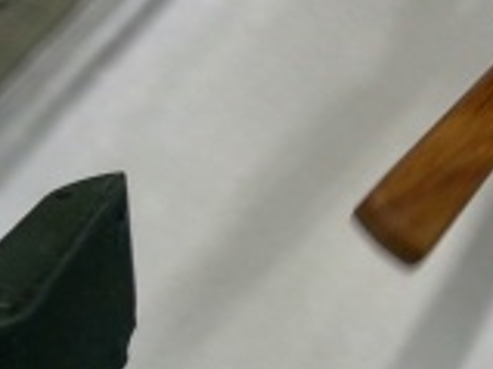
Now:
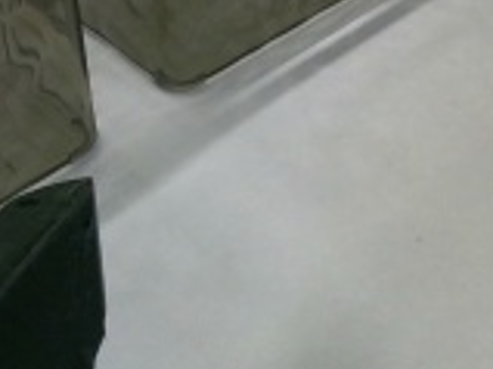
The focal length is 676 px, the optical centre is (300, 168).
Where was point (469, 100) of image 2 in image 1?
[272, 81]
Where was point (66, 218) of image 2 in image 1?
on the gripper
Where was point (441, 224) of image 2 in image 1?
[242, 255]
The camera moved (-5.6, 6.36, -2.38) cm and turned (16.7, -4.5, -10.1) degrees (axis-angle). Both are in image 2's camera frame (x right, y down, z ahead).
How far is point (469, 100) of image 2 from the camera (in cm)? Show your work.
In image 1: (272, 81)
Lens distortion: small
With the camera's turn undone = (272, 81) rotated by (-16.7, 4.5, 10.1) degrees = (323, 280)
Disparity in y = 280 - 100 = 180 px
Pixels from centre = 280 - 168 = 112 px
Depth = (focal length · move down - pixels from centre · move ahead) / disparity = (676 · 6.36 - 112 · (-2.38)) / 180 = (4299.36 - (-266.56)) / 180 = 4565.92 / 180 = 25.4 cm
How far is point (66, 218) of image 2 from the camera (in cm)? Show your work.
In image 1: it moves with the camera, so can't triangulate
Depth by eye ≈ 8.5 cm
